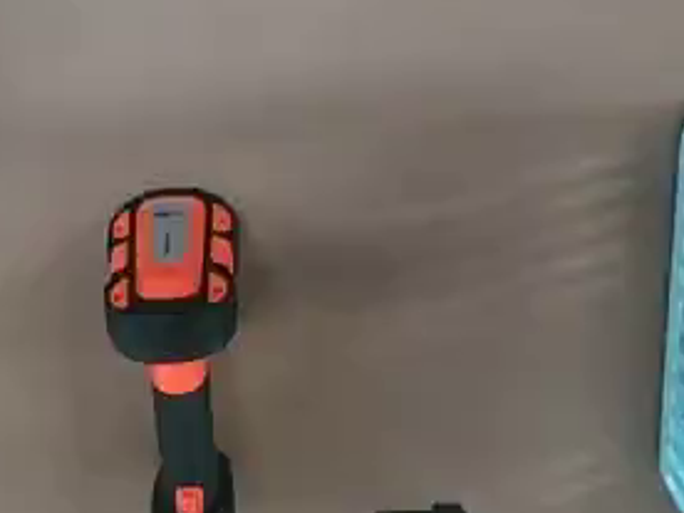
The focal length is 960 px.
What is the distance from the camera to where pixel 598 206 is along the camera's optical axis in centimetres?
57.5

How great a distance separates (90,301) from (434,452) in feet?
0.769

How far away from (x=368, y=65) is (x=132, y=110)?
0.134 metres

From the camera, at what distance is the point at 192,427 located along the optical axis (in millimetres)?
515

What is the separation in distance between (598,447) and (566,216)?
155 millimetres

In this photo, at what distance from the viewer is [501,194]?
22.30 inches

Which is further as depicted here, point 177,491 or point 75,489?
point 75,489

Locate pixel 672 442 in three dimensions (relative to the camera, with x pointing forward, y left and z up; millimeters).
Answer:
(602, -196, -111)

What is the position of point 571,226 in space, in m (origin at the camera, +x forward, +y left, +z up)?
(0.577, -0.132, 0.018)

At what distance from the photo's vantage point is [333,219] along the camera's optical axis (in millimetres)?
560

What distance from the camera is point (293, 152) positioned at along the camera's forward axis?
1.789 ft

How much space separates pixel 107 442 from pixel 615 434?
12.50 inches

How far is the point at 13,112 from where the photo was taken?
1.708 ft

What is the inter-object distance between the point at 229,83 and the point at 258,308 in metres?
0.136

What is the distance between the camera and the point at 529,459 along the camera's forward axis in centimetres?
62.5

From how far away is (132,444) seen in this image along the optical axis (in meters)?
0.593

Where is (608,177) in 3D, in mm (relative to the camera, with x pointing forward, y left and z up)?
(570, -151, 46)

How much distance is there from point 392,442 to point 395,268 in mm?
115

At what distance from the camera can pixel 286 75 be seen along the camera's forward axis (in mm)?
531
